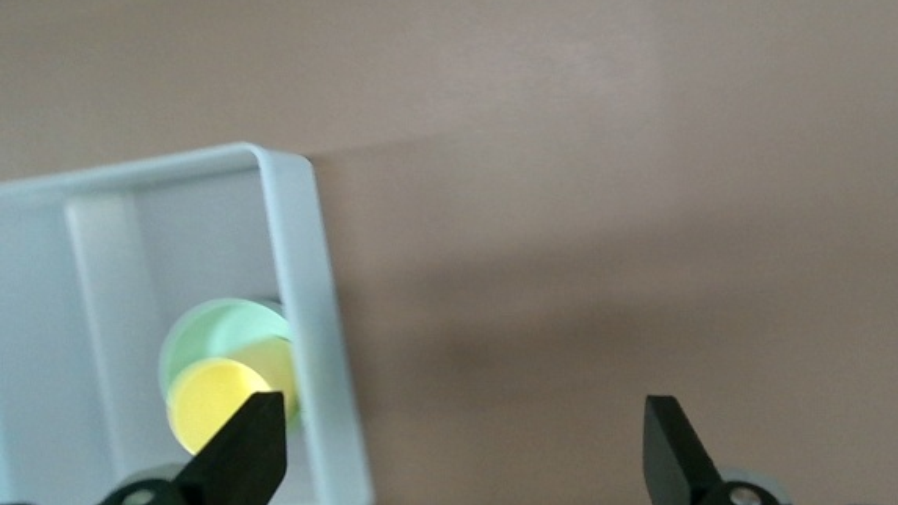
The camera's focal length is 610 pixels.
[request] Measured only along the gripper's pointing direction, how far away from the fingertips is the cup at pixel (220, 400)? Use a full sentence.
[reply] The remaining forward travel before the fingers are even with the cup at pixel (220, 400) is 0.250 m.
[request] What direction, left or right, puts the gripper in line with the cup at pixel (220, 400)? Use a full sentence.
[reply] Measured against the claw, the cup at pixel (220, 400) lies left.
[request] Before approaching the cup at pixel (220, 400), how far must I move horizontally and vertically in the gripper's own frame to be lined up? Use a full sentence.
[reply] Move the gripper 0.191 m to the left and 0.119 m down.
